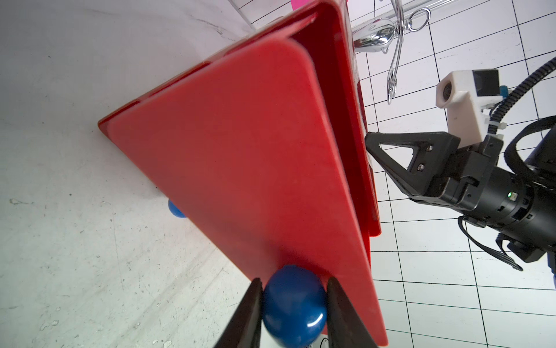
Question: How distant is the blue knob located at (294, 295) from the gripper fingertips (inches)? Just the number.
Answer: 0.5

